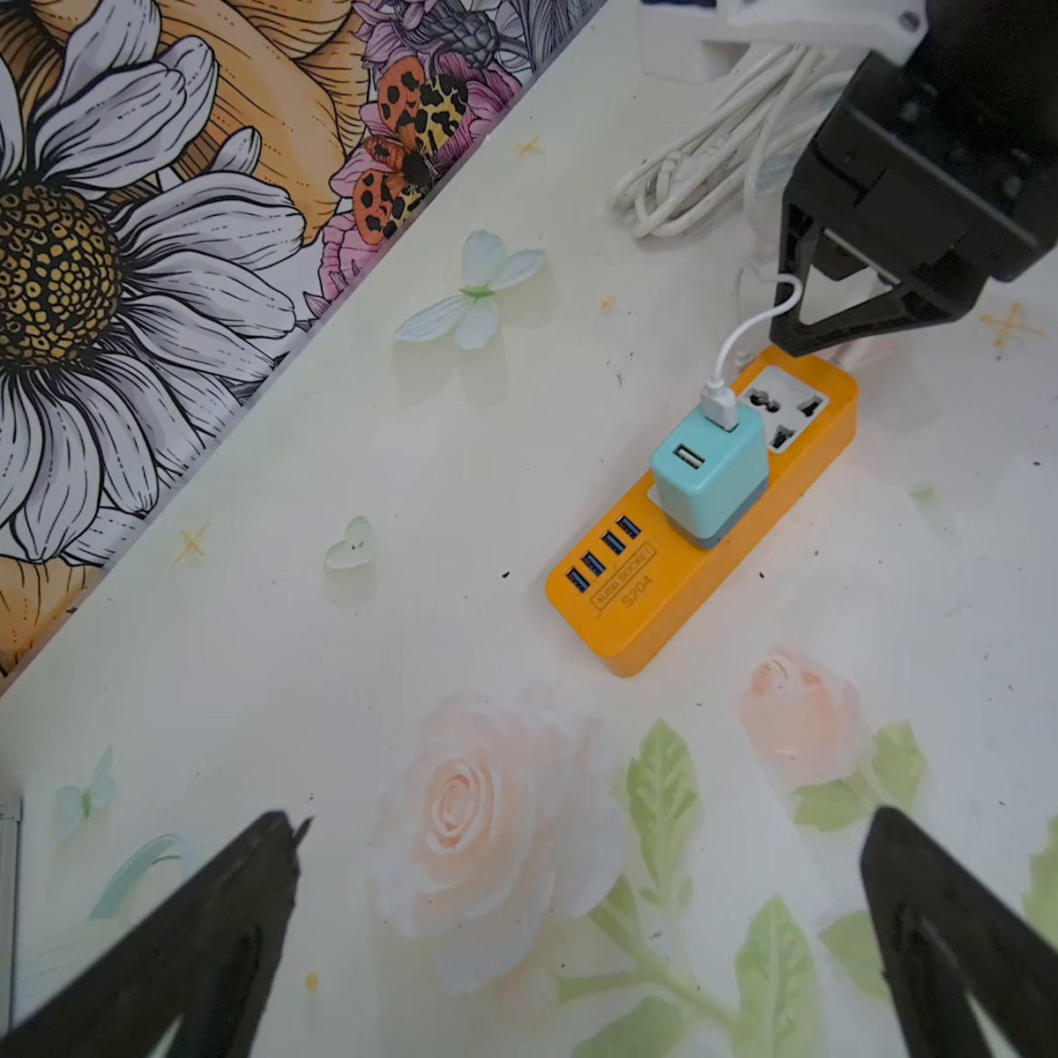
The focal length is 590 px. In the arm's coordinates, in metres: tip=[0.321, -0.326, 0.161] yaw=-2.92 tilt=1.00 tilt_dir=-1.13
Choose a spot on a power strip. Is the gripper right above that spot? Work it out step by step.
Power strip: pixel (618, 613)
Going straight down, the gripper lands at: (719, 853)
Error right in the picture ≈ -0.030 m
Error up in the picture ≈ 0.084 m
Picture right, in the arm's axes = (cos(yaw), sin(yaw)) = (cos(-2.92), sin(-2.92)) = (-0.976, -0.220)
Picture up, in the arm's axes = (-sin(yaw), cos(yaw)) = (0.220, -0.976)
Move = error right · picture right + error up · picture up = -0.030 · (-0.976, -0.220) + 0.084 · (0.220, -0.976) = (0.048, -0.075) m
New position = tip + move = (0.321, -0.326) + (0.048, -0.075) = (0.369, -0.401) m
Length of the move = √(0.048² + (-0.075)²) = 0.089 m
Lined up (within 0.02 m)? 0.089 ≥ 0.02, so no
